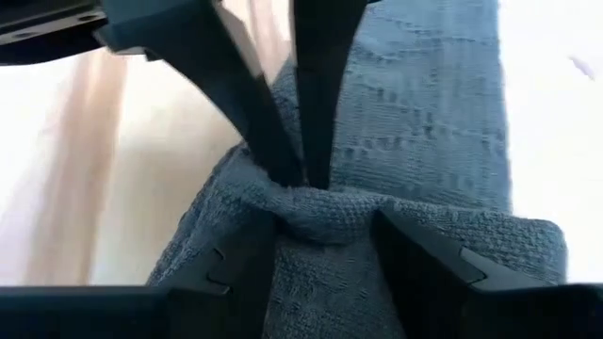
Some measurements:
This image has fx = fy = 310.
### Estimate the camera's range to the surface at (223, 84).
85 millimeters

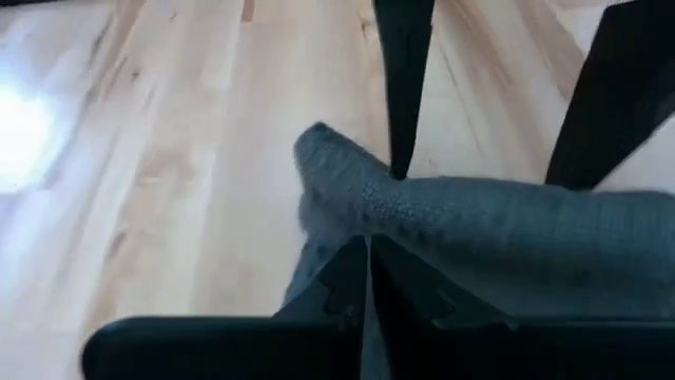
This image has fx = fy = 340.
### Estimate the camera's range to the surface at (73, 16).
291 millimeters

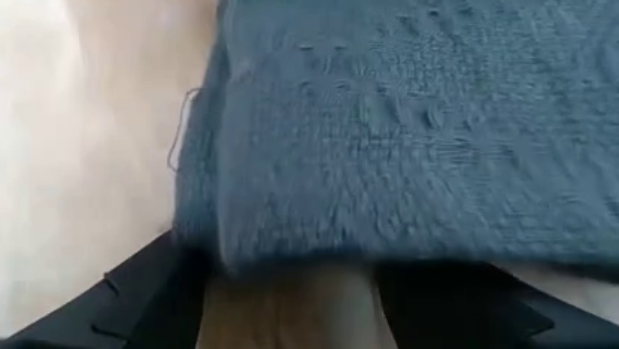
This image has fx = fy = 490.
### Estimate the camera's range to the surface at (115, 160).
108 millimeters

